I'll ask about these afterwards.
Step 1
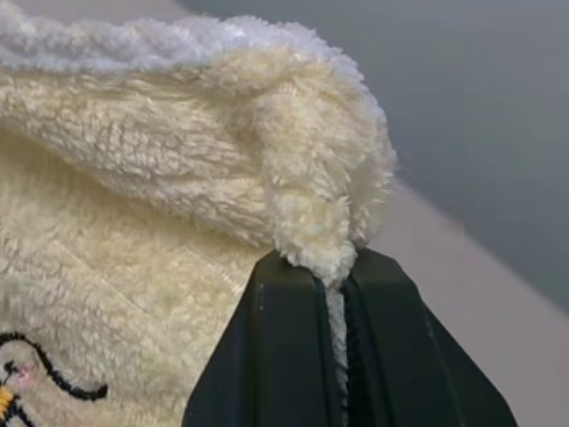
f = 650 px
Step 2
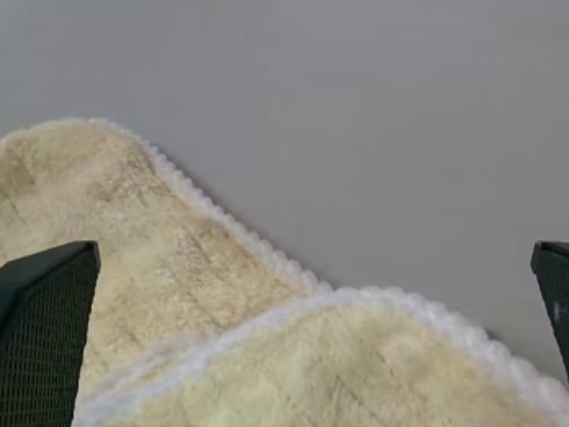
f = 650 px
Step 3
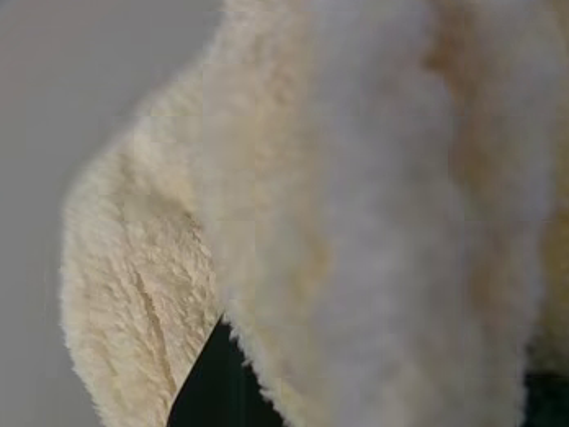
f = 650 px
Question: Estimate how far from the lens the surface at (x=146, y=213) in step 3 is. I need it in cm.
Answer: roughly 11.3 cm

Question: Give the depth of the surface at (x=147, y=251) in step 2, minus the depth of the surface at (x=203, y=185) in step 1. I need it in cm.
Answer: 13.5 cm

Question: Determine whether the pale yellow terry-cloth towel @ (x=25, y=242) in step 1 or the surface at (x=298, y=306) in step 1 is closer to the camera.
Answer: the surface at (x=298, y=306) in step 1

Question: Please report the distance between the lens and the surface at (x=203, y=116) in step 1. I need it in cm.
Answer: roughly 9.6 cm

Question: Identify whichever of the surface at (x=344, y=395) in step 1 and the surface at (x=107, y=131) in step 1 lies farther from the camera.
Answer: the surface at (x=107, y=131) in step 1

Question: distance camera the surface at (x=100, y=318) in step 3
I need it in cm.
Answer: roughly 10.6 cm

